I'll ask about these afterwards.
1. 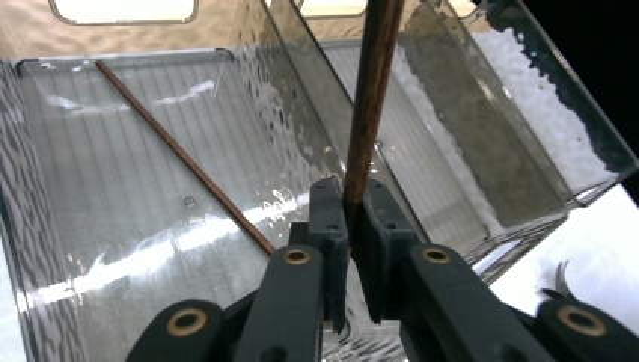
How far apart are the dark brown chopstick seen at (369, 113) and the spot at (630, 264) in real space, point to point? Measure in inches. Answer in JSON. {"estimate_in": 20.2}
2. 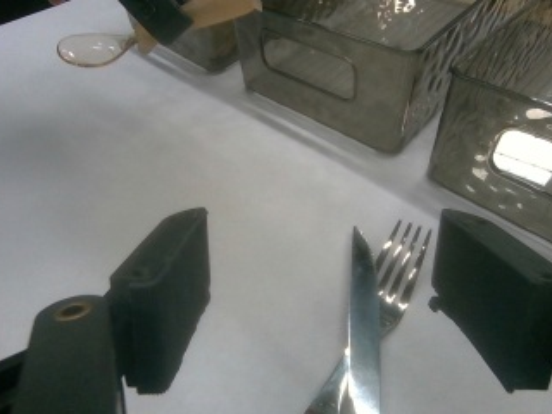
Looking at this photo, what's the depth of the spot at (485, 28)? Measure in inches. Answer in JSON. {"estimate_in": 10.3}
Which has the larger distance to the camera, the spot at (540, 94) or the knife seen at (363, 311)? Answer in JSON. {"estimate": "spot at (540, 94)"}
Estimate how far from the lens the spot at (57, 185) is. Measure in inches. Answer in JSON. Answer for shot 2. {"estimate_in": 10.6}
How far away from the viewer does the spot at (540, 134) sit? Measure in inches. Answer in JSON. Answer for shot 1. {"estimate_in": 16.6}
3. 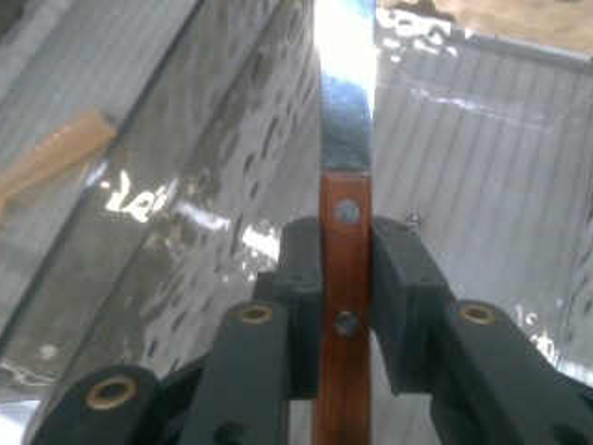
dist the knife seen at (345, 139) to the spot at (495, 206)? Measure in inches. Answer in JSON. {"estimate_in": 5.4}
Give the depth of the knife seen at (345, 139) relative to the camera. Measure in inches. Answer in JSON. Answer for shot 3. {"estimate_in": 3.4}
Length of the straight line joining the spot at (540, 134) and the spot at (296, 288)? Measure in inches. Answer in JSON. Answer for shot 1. {"estimate_in": 18.6}
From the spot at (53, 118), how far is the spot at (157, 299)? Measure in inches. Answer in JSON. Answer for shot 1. {"estimate_in": 5.4}
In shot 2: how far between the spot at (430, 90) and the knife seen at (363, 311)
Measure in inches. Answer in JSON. {"estimate_in": 6.0}
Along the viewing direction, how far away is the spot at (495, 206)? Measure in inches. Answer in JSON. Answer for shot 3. {"estimate_in": 7.6}
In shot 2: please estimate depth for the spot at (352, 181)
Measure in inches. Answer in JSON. {"estimate_in": 9.6}
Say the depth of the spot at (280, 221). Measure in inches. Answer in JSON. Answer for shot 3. {"estimate_in": 7.9}
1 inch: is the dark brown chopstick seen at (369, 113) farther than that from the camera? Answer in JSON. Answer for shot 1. {"estimate": true}
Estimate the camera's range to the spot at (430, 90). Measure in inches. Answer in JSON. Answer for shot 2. {"estimate_in": 9.4}
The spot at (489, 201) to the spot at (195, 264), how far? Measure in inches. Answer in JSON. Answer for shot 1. {"estimate_in": 10.6}
